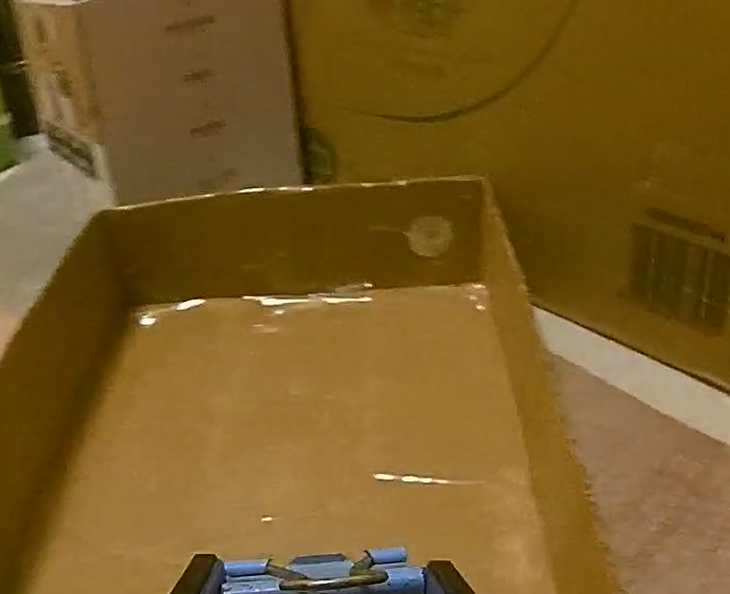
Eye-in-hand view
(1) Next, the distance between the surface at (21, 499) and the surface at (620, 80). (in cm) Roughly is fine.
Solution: 31 cm
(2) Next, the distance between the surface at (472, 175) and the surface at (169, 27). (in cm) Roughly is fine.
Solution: 19 cm
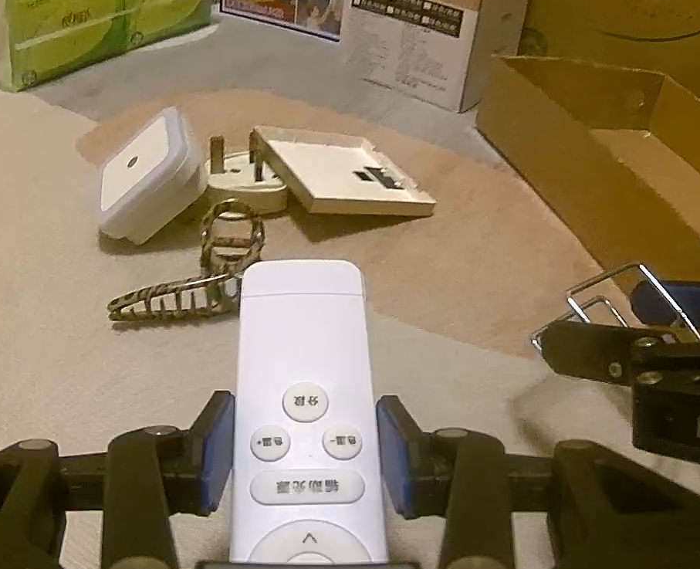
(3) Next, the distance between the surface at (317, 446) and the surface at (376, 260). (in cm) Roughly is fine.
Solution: 17 cm
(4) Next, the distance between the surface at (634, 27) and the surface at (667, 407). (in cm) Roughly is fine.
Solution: 48 cm
